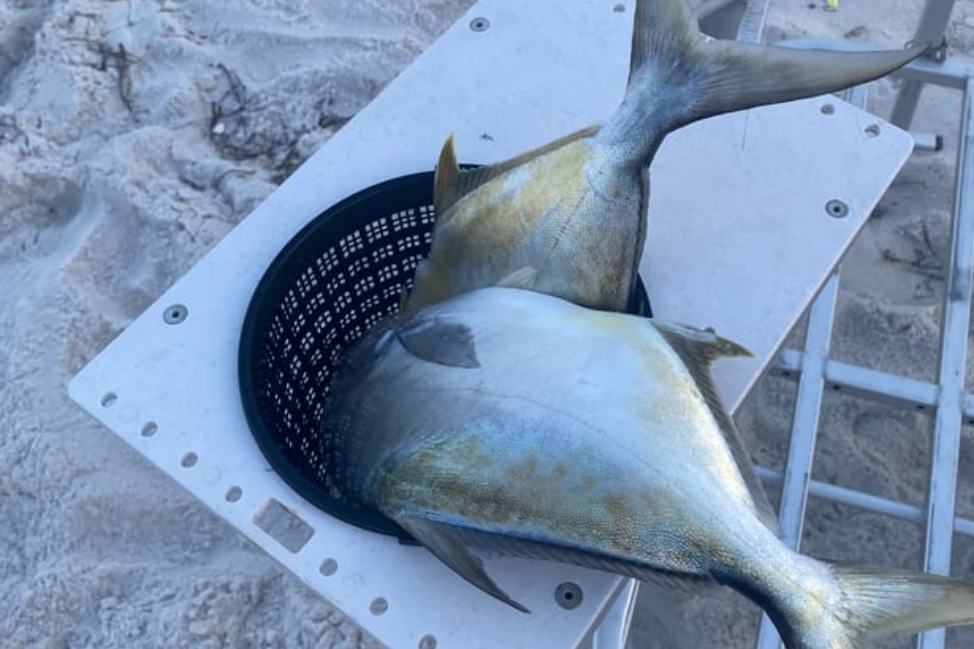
- Please tell me the depth of the silver fish at [623, 497] as seen from the camera. Report lengths in inches.
= 31.6
- Can I get the width of the black plastic basket, in inches?
= 10.8
